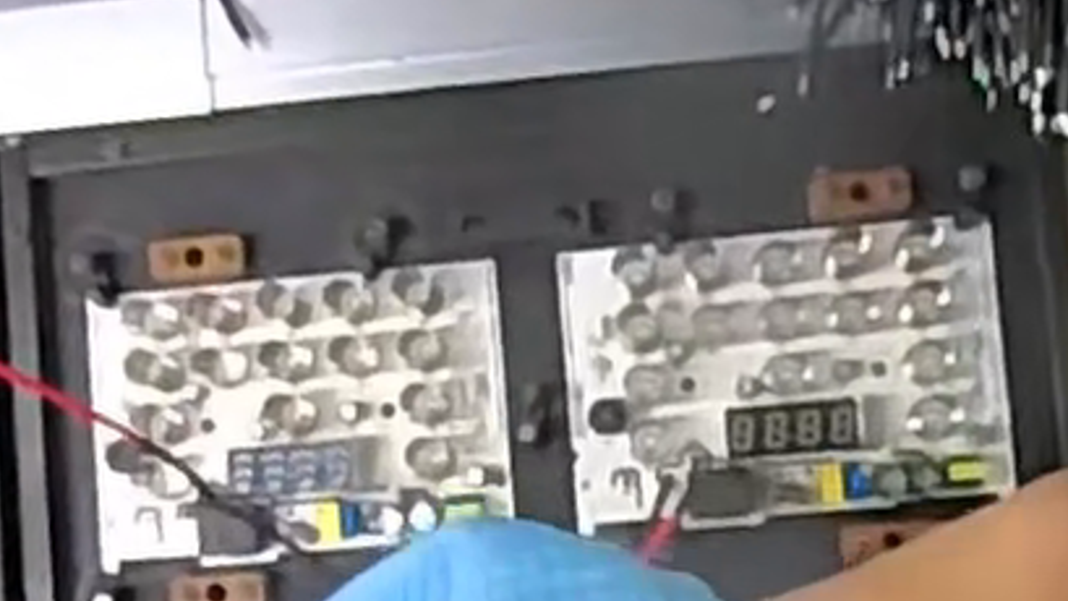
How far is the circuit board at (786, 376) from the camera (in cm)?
57.3
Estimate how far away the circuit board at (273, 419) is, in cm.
59.1
